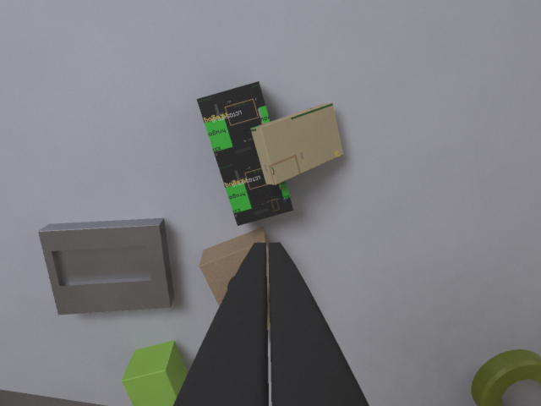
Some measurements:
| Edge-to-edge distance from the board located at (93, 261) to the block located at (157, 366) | 4.8 centimetres |
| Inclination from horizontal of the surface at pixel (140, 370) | 90 deg |
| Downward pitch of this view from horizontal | 73 deg |
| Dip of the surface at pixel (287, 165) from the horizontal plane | 31 deg |
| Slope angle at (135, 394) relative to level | 0 deg |
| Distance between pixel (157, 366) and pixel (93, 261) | 11.2 centimetres |
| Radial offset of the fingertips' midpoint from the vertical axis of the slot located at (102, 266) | 16.6 centimetres |
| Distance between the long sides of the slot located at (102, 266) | 3.4 centimetres |
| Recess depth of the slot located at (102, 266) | 0.6 centimetres |
